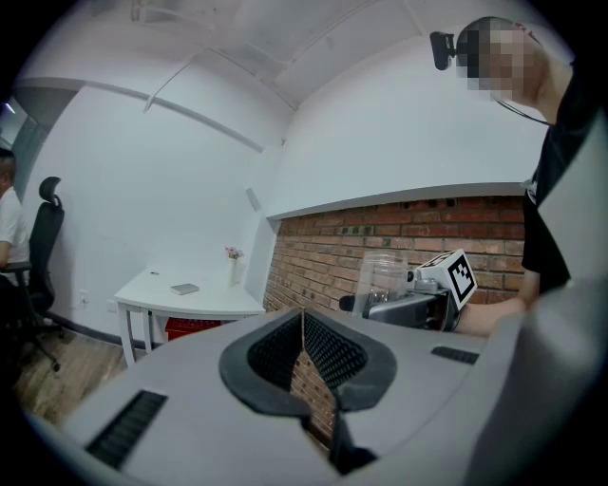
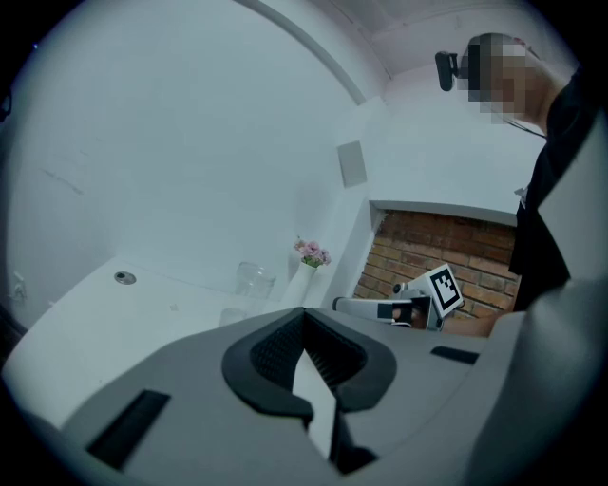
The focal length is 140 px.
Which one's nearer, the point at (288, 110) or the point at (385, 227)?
The point at (288, 110)
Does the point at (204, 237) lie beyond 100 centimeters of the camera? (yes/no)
No
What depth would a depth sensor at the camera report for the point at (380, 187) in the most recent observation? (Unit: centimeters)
65.5 centimeters
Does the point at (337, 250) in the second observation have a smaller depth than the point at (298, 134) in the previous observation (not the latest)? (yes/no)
Yes
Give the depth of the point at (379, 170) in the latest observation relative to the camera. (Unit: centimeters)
68.5 centimeters
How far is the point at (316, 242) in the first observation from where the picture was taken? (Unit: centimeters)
91.9 centimeters
